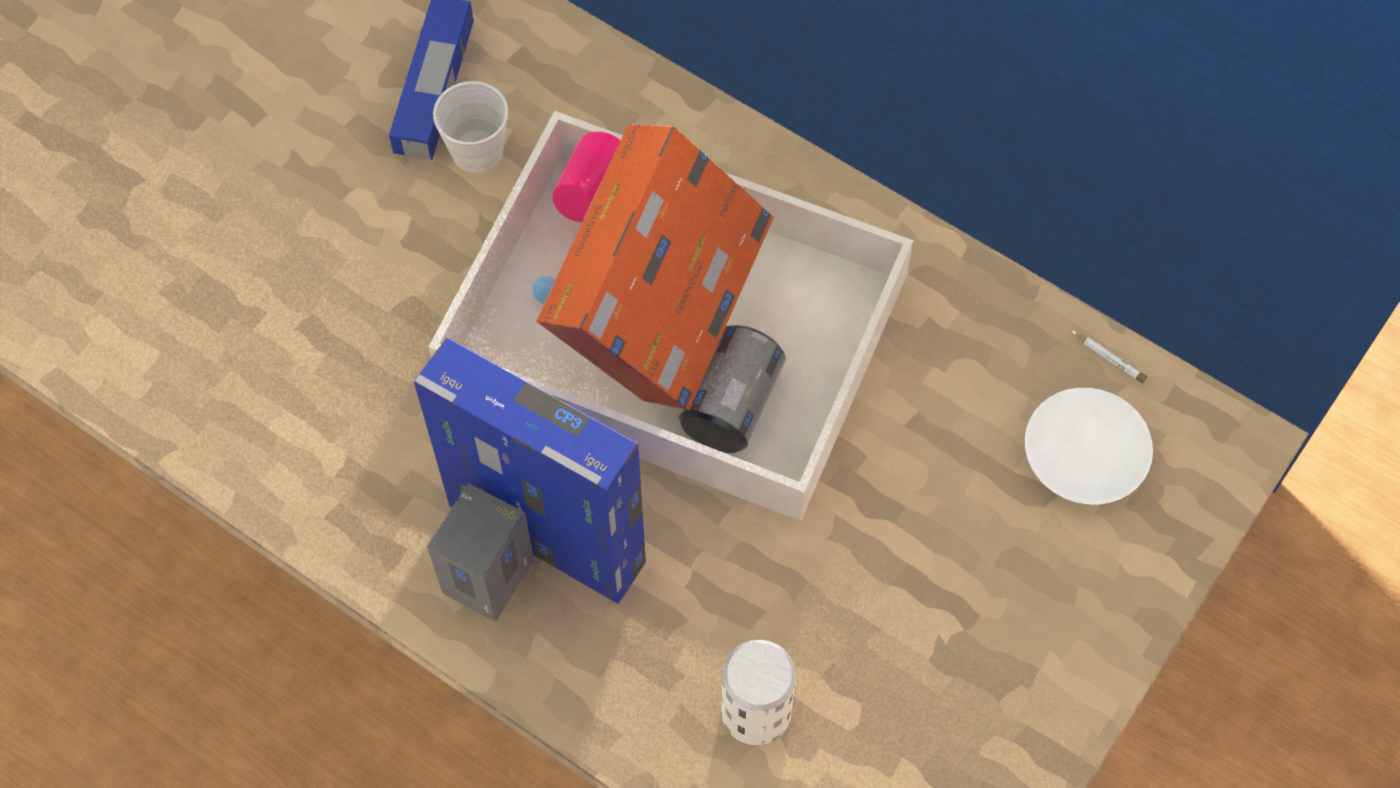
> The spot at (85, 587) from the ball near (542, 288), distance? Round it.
4 ft
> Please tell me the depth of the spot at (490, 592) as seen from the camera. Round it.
6 ft
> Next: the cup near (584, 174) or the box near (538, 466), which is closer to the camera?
the box
